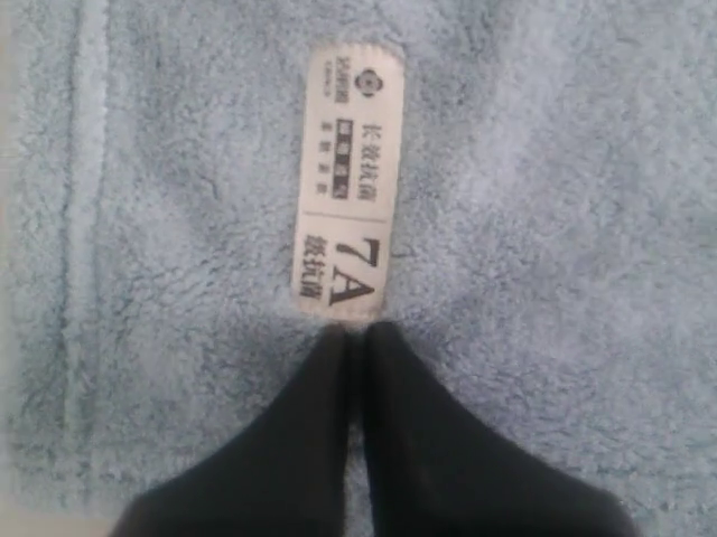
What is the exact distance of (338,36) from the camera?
0.119 meters

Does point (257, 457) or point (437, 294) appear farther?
point (437, 294)

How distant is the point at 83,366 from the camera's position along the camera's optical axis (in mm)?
130

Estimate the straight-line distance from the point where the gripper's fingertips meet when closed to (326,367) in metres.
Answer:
0.027

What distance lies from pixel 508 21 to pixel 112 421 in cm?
12.6

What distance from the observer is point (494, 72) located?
116mm

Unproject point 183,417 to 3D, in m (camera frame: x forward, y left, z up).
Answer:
(0.130, 0.041, -0.041)

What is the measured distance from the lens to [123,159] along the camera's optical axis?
12.6 cm

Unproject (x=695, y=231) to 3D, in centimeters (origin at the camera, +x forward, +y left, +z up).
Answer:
(11.7, -7.1, 0.3)

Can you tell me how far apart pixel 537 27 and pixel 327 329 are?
0.250 ft

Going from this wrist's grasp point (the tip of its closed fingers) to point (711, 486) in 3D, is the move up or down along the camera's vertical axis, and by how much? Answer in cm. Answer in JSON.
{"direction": "down", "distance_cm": 2.1}

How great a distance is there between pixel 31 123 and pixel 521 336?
120 mm

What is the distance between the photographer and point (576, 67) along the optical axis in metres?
0.116

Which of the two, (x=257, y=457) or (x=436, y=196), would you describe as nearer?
(x=257, y=457)

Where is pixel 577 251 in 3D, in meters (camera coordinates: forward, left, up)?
(0.119, -0.047, -0.002)

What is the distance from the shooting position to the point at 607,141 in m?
0.117

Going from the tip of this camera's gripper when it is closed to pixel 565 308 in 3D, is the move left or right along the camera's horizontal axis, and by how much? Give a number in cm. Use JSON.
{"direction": "right", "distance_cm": 4.3}

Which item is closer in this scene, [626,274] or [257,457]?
[257,457]

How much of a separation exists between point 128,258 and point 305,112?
2.05 inches

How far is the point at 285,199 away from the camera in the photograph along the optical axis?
0.404 feet

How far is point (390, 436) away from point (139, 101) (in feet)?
0.305

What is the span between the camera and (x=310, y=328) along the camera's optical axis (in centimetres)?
12.5

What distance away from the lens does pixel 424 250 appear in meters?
0.120

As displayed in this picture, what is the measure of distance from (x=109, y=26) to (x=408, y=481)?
4.51 inches

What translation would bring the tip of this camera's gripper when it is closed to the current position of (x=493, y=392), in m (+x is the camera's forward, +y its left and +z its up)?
(0.003, -0.029, -0.001)
